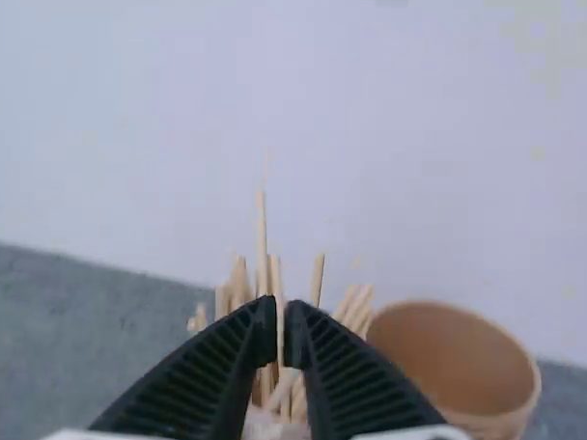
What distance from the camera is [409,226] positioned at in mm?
440

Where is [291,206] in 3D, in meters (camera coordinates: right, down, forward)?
(-0.002, -0.013, 0.450)

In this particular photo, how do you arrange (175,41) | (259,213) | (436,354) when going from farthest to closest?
(259,213)
(175,41)
(436,354)

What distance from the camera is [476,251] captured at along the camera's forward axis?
44.1 cm

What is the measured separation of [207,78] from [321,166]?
134 millimetres

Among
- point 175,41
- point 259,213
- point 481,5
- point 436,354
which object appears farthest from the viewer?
point 259,213

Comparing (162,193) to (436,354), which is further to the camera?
(162,193)

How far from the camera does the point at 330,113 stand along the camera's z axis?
404 millimetres

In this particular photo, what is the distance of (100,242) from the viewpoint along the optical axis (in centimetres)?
50.8

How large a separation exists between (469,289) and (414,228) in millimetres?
96

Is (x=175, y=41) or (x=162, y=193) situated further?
(x=162, y=193)

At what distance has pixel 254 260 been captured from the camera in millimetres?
487

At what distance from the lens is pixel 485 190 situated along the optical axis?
0.413 metres

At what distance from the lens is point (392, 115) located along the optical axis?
0.396 metres

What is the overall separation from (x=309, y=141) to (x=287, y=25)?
10.2 centimetres

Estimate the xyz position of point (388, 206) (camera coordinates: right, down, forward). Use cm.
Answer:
(9.6, -1.3, 43.4)

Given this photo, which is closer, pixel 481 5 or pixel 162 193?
pixel 481 5

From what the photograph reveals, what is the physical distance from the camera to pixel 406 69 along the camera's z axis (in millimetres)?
378

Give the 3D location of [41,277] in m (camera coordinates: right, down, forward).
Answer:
(-0.259, 0.059, 0.461)

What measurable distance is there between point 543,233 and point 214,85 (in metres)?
0.347

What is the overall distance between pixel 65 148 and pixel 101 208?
72 millimetres

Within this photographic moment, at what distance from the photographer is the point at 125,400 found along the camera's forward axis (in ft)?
0.274

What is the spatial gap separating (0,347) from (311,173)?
313 millimetres
